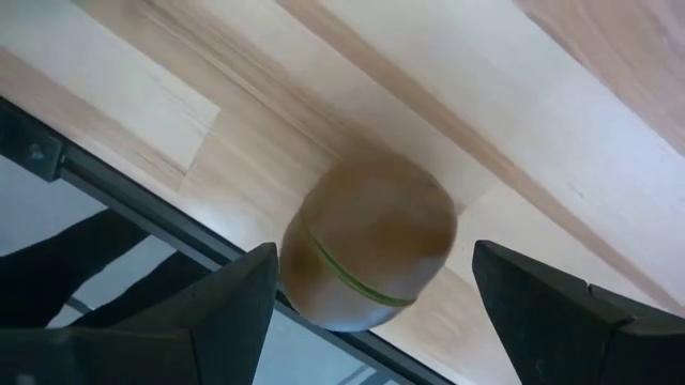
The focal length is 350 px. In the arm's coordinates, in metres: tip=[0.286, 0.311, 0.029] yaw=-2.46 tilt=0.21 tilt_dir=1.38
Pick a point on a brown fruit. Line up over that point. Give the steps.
Brown fruit: at (371, 230)
Going straight down, the gripper lands at: (377, 253)
Gap right in the image ~ -0.002 m
Gap up in the image ~ 0.009 m
Image right, in the arm's axes = (cos(yaw), sin(yaw)) = (cos(-2.46), sin(-2.46)) = (-0.777, -0.630)
Image up, in the arm's axes = (-sin(yaw), cos(yaw)) = (0.630, -0.777)
Move = gap right * image right + gap up * image up = -0.002 * (-0.777, -0.630) + 0.009 * (0.630, -0.777) = (0.007, -0.006) m
New position = tip + move = (0.286, 0.311) + (0.007, -0.006) = (0.293, 0.305) m
Length of the move = sqrt(0.007**2 + (-0.006)**2) = 0.009 m
Lined up to begin with (within 0.02 m)? 0.009 < 0.02, so yes
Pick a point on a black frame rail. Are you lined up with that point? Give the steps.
Black frame rail: at (34, 145)
Going straight down, the gripper lands at: (377, 253)
Gap right in the image ~ -0.149 m
Gap up in the image ~ 0.016 m
Image right, in the arm's axes = (cos(yaw), sin(yaw)) = (cos(-2.46), sin(-2.46)) = (-0.777, -0.630)
Image up, in the arm's axes = (-sin(yaw), cos(yaw)) = (0.630, -0.777)
Move = gap right * image right + gap up * image up = -0.149 * (-0.777, -0.630) + 0.016 * (0.630, -0.777) = (0.126, 0.081) m
New position = tip + move = (0.286, 0.311) + (0.126, 0.081) = (0.412, 0.392) m
Length of the move = sqrt(0.126**2 + 0.081**2) = 0.150 m
Lined up (within 0.02 m)? 0.150 >= 0.02, so no
